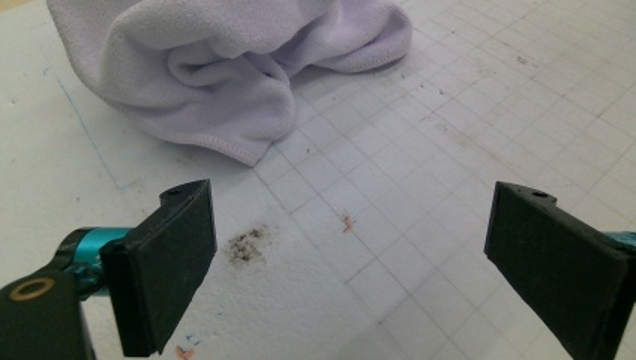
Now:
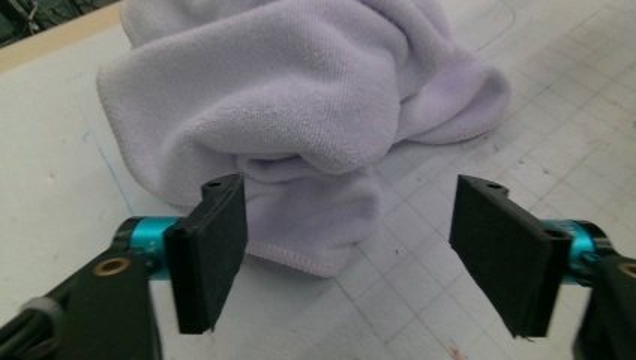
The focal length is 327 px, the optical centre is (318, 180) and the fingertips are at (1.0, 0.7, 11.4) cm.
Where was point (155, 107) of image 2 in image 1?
[96, 15]
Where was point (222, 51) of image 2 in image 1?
out of view
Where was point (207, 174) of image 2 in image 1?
[140, 70]
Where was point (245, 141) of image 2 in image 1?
[163, 30]
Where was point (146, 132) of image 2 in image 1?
[90, 38]
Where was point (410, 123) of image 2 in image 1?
[320, 45]
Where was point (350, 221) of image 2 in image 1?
[265, 118]
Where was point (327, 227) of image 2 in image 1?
[246, 121]
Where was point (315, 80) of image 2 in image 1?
out of view
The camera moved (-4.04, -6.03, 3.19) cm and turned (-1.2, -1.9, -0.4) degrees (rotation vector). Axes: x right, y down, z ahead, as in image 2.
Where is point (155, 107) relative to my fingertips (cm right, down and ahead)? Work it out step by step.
In image 1: (96, 15)
Lens distortion: small
Corrected for the turn = (96, 15) rotated by (1.2, 1.9, 0.4) degrees = (110, 9)
Shift in y = 9 - 107 = -98 px
Pixels from centre = 9 - 180 = -171 px
Depth = (focal length * move down - pixels from centre * move ahead) / shift = (327 * (-6.03) - (-171) * 3.19) / (-98) = (-1971.81 - (-545.49)) / (-98) = -1426.32 / (-98) = 14.6 cm
Right of the camera = (x - centre x) * depth / focal length = (155 - 318) * 14.6 / 327 = -7.3 cm
Down from the camera = (y - centre y) * depth / focal length = (107 - 180) * 14.6 / 327 = -3.3 cm
Offset = (right, down, depth) - fingertips = (-7.3, -3.3, 14.6) - (1.0, 0.7, 11.4) = (-8.3, -4.0, 3.2) cm
Is that point where the fingertips would close? no
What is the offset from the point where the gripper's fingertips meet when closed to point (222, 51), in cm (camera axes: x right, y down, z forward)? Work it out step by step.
In image 1: out of view, so can't triangulate
Depth: about 13.1 cm
Right of the camera = (x - centre x) * depth / focal length = (222 - 318) * 13.1 / 327 = -3.8 cm
Down from the camera = (y - centre y) * depth / focal length = (51 - 180) * 13.1 / 327 = -5.2 cm
Offset = (right, down, depth) - fingertips = (-3.8, -5.2, 13.1) - (1.0, 0.7, 11.4) = (-4.8, -5.9, 1.7) cm
Is that point where the fingertips would close? no
